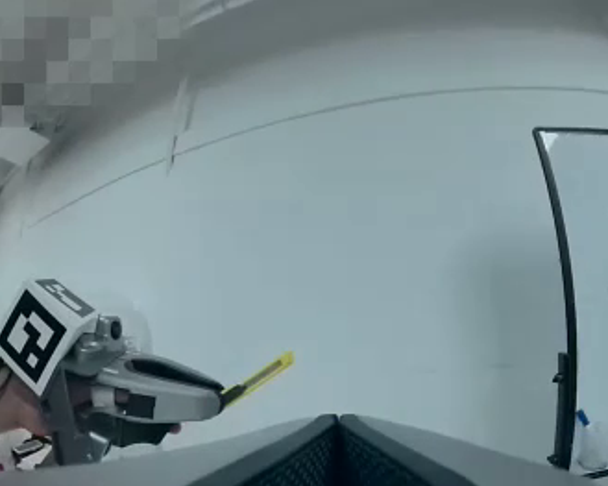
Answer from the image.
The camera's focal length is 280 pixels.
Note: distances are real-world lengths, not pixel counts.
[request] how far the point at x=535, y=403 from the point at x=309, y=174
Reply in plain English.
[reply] Around 46.0 inches, point to point.
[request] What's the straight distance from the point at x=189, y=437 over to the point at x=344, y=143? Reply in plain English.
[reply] It comes to 57.2 inches.
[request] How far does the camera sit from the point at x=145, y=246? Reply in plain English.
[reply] 57.4 inches, roughly.
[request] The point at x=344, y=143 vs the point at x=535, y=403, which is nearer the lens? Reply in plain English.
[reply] The nearer one is the point at x=535, y=403.
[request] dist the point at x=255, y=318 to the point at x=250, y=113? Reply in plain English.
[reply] Just about 39.4 inches.
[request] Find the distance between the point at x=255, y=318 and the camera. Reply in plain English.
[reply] Its depth is about 42.1 inches.
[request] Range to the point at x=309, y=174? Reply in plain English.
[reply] Roughly 44.9 inches from the viewpoint.
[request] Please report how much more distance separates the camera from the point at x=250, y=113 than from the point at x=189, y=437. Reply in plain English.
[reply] Just about 12.6 inches.
